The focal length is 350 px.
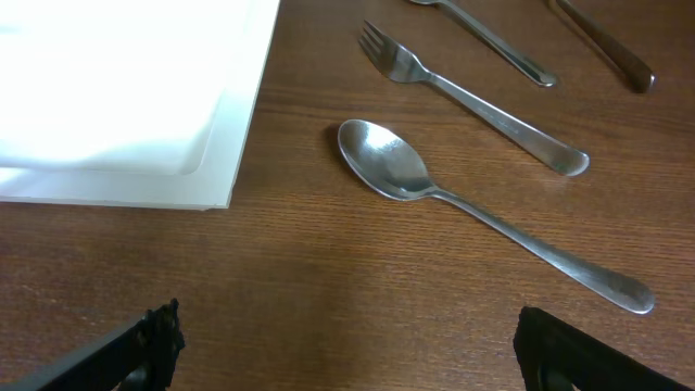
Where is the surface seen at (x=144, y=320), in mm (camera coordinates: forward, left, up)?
(80, 46, -29)

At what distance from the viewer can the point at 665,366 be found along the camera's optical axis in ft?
0.56

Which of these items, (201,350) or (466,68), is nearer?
(201,350)

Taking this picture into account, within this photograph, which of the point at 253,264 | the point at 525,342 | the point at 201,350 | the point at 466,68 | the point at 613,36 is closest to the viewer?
the point at 525,342

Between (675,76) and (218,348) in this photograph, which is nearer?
(218,348)

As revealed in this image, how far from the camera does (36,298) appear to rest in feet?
0.60

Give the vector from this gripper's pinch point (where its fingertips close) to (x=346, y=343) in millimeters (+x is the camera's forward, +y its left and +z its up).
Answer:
(80, -2, -39)

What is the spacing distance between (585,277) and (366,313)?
4.86 inches

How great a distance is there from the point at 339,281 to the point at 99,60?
26.8 cm

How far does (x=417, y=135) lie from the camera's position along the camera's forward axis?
24.4 centimetres

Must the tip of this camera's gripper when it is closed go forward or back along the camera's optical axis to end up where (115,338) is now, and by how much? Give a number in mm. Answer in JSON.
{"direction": "back", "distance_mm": 24}

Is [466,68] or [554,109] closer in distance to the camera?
[554,109]

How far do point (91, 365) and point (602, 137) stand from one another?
300 mm

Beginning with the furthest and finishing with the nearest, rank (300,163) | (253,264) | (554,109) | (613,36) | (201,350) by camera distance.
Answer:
(613,36)
(554,109)
(300,163)
(253,264)
(201,350)

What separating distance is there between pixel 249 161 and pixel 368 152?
7.8 cm

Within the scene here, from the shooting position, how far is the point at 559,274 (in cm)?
19.4

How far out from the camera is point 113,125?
244 mm

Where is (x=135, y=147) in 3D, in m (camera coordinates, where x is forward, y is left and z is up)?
(0.234, 0.140, 0.031)

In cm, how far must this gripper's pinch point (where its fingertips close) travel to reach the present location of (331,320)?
9.1

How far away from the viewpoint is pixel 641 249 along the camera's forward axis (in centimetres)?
20.2

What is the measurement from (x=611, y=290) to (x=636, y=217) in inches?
2.20

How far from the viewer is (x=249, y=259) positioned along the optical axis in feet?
0.65

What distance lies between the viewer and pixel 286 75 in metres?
0.27

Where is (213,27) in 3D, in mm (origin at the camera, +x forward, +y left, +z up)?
(306, 114, 146)

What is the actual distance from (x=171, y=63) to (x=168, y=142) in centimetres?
8.7

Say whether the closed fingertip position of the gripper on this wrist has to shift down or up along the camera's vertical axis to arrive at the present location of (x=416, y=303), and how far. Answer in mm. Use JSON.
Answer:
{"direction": "down", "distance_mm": 23}

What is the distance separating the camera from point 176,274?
0.19m
